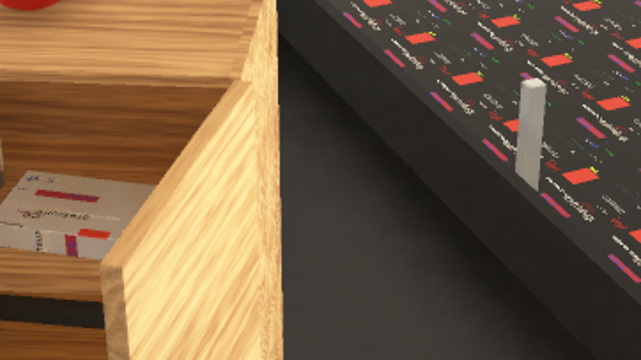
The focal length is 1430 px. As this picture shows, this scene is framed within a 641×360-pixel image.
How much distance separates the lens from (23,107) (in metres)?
1.31

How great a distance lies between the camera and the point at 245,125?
39.81 inches

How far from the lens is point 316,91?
87.98 inches

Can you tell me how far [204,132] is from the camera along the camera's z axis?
3.121 ft

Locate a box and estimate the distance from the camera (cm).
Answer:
(66, 215), 117.1 cm

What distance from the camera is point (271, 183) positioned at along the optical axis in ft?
4.12
